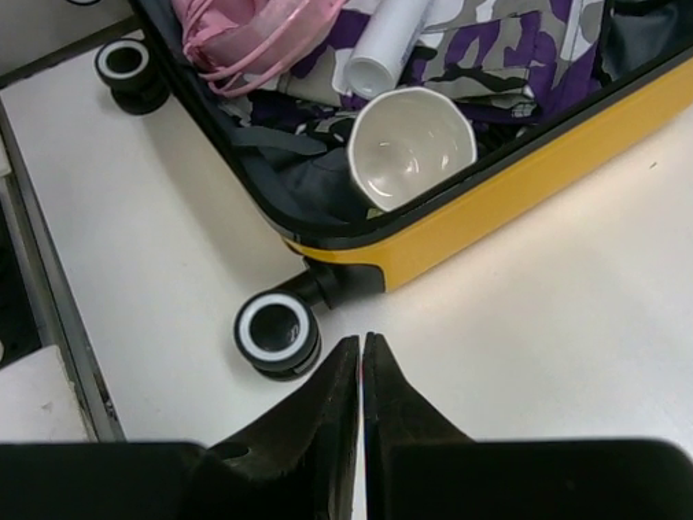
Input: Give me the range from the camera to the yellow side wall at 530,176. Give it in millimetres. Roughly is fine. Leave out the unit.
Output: 361
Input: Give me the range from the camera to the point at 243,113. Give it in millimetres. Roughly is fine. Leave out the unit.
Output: 502
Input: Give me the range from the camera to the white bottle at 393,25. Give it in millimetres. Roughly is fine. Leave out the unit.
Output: 448
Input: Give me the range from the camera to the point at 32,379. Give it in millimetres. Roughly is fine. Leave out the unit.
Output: 414
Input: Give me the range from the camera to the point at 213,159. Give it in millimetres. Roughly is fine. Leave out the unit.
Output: 509
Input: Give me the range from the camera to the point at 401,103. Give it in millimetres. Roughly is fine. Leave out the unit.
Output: 347
